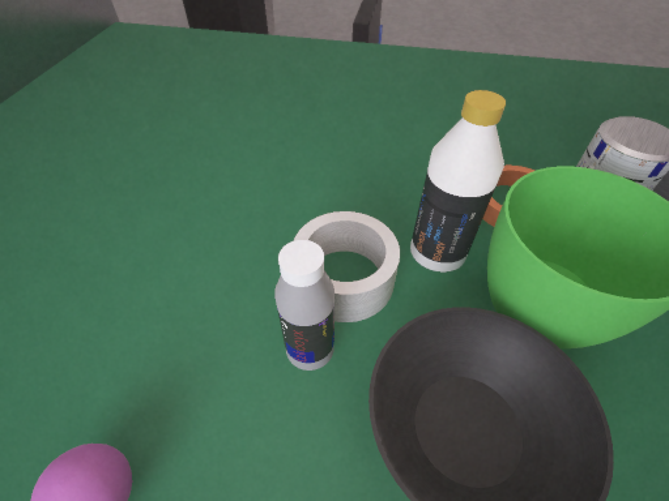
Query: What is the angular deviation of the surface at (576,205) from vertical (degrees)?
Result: 6
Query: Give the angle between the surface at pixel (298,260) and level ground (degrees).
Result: 0
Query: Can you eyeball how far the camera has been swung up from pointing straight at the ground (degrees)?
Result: 40
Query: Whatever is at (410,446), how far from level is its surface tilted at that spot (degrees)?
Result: 43
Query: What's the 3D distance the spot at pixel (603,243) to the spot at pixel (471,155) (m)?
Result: 0.181
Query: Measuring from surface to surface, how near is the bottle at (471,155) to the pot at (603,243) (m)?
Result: 0.012
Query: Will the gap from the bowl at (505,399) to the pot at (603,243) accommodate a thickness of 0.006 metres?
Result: Yes.
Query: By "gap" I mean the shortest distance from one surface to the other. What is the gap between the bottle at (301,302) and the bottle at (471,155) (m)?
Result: 0.127
